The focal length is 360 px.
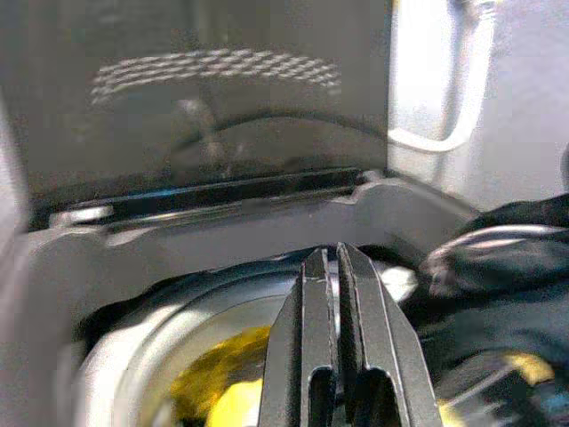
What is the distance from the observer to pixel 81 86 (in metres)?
0.336

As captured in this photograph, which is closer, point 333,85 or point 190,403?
point 333,85

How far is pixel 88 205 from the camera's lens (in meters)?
0.364

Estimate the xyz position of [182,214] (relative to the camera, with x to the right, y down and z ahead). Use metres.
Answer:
(-0.115, 0.005, 0.398)

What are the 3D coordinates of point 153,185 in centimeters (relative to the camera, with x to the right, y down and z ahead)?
(-14.8, -2.8, 40.1)

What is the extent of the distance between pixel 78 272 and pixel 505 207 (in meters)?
0.389

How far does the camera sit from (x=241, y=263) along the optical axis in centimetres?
49.1

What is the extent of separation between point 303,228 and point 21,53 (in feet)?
1.065

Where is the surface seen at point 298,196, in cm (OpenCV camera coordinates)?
(1.3, -1.8, 44.2)

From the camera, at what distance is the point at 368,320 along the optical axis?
0.252ft

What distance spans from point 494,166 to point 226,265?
604 mm

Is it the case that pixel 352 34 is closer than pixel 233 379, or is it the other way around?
pixel 352 34

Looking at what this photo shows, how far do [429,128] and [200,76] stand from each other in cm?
50.6

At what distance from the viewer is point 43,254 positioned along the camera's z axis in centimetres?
31.5

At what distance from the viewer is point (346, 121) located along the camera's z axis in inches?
18.25

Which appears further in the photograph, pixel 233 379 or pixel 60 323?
pixel 233 379

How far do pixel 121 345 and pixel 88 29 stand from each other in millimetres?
313

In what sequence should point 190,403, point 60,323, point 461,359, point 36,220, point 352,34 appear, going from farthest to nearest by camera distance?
1. point 190,403
2. point 352,34
3. point 36,220
4. point 60,323
5. point 461,359

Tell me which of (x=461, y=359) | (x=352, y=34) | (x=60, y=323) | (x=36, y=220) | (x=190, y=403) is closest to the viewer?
(x=461, y=359)

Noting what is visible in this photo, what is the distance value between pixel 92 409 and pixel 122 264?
13.2cm

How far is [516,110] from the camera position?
685 millimetres

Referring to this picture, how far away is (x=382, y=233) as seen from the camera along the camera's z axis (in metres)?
0.466

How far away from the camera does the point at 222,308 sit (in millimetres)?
493
